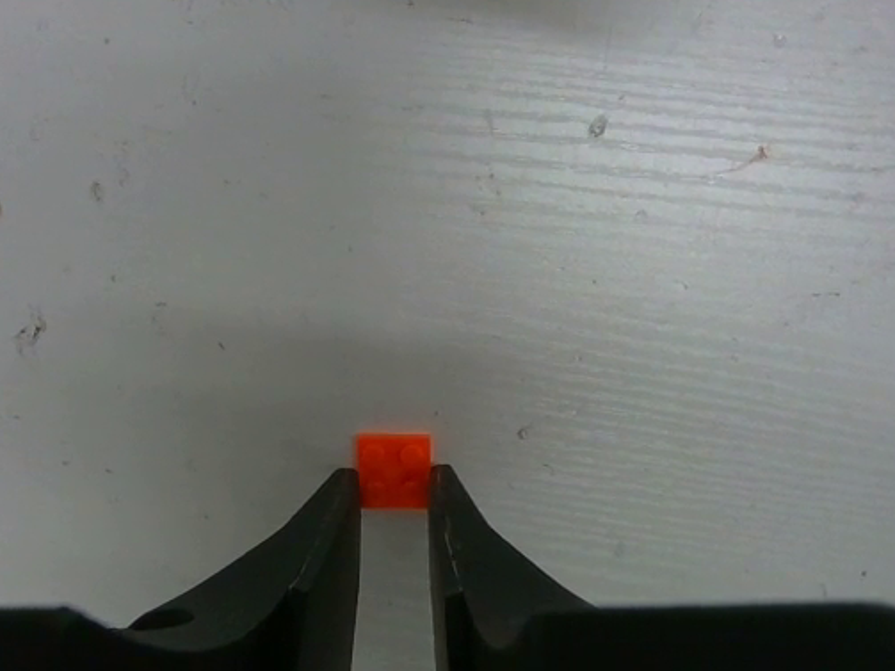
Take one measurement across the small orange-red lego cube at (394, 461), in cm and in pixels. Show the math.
Actual size ~ 1.6 cm
Opposite edges: (394, 435), (394, 508)
Apparent size = 508 - 435 = 73 px
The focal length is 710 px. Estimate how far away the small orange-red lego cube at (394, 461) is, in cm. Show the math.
Depth = focal length * actual size / apparent size = 710 * 1.6 / 73 = 15.6 cm
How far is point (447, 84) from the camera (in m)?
0.140
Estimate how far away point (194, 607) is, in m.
0.077
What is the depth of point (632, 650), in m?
0.032
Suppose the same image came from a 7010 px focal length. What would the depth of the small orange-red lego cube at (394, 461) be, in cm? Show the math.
Depth = focal length * actual size / apparent size = 7010 * 1.6 / 73 = 153.6 cm
